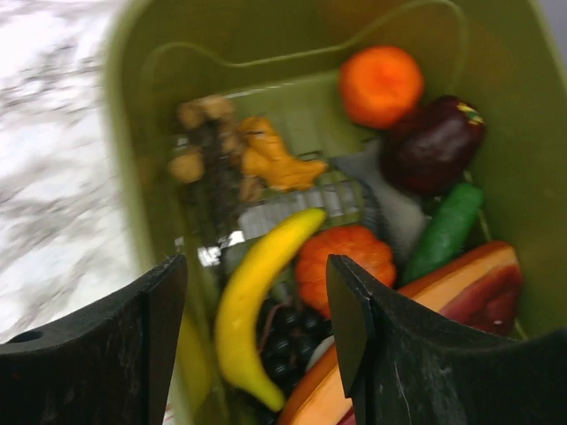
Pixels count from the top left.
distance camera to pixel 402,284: 31.2 cm
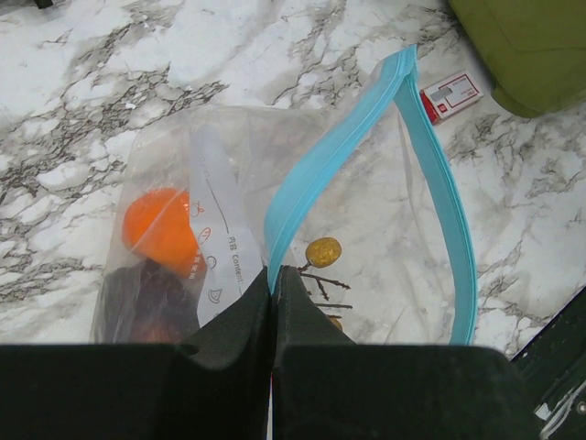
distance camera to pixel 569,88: 38.3 cm
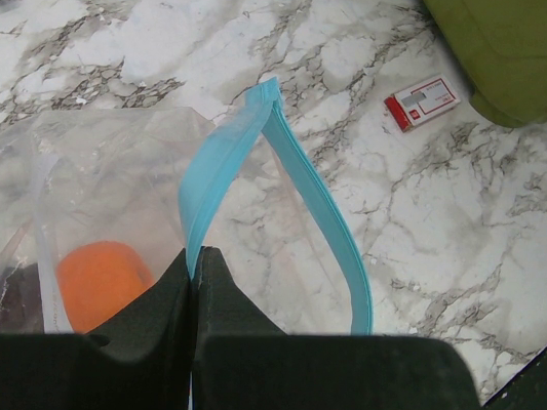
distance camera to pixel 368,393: 3.2 cm
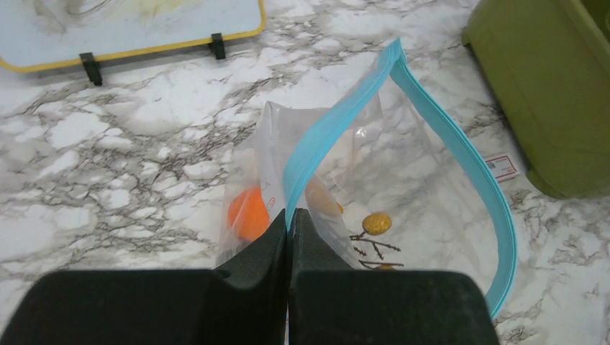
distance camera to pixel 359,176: 39.5 cm
